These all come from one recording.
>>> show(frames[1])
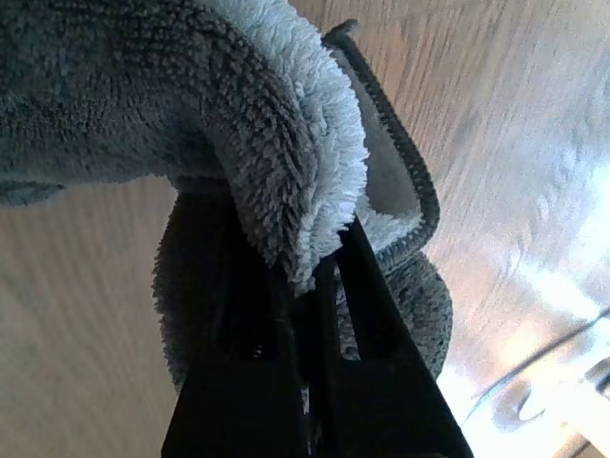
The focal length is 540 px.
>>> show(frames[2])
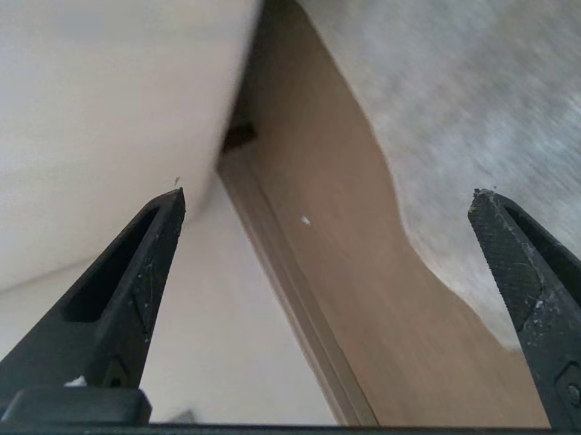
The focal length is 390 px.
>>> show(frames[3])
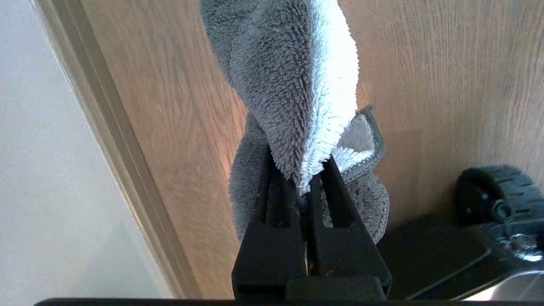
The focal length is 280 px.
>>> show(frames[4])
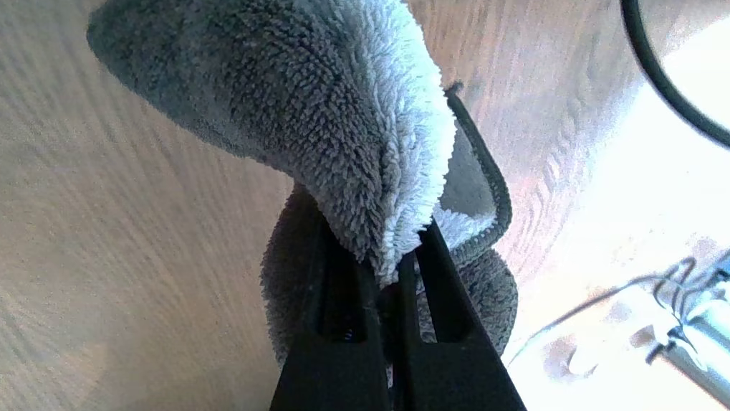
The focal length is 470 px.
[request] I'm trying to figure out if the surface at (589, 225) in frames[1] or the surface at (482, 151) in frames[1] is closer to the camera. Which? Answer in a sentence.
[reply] Between the surface at (589, 225) in frames[1] and the surface at (482, 151) in frames[1], the one that comes first in depth is the surface at (482, 151) in frames[1].
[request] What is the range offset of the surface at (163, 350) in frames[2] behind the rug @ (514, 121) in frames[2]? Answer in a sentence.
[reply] The front-to-back separation from the rug @ (514, 121) in frames[2] back to the surface at (163, 350) in frames[2] is 0.389 m.
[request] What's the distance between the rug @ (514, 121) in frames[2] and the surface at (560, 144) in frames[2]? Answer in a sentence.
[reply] The real-world distance between the rug @ (514, 121) in frames[2] and the surface at (560, 144) in frames[2] is approximately 0.044 m.
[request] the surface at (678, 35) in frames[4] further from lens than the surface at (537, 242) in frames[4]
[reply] No.
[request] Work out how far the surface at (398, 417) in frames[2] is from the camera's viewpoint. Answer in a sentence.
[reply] The depth at the surface at (398, 417) in frames[2] is 0.669 m.
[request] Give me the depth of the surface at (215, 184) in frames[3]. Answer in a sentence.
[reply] The surface at (215, 184) in frames[3] appears at a camera distance of 0.521 m.
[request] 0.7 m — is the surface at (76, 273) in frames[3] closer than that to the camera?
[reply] Yes.
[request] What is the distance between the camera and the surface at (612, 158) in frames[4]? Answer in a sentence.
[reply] The camera sees the surface at (612, 158) in frames[4] at a depth of 0.615 m.
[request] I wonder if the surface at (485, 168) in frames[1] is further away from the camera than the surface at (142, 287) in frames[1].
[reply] Yes.
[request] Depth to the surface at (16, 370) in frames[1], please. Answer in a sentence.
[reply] The surface at (16, 370) in frames[1] sits 0.227 m from the camera.
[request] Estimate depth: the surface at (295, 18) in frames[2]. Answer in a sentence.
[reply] The distance from the camera to the surface at (295, 18) in frames[2] is 0.600 m.
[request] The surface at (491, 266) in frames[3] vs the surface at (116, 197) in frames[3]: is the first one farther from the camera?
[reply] No.
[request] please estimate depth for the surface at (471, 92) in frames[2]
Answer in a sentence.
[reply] From the look of it, the surface at (471, 92) in frames[2] is 0.351 m from the camera.
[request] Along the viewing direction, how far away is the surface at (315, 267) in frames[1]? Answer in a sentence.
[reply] The surface at (315, 267) in frames[1] appears at a camera distance of 0.104 m.
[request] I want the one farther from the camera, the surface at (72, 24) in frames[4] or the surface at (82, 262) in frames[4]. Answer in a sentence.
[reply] Of the surface at (72, 24) in frames[4] and the surface at (82, 262) in frames[4], the one farther from the camera is the surface at (82, 262) in frames[4].
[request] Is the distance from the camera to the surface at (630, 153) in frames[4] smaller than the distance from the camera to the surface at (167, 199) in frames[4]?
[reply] No.
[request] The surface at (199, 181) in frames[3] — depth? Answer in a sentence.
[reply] The depth at the surface at (199, 181) in frames[3] is 0.519 m.
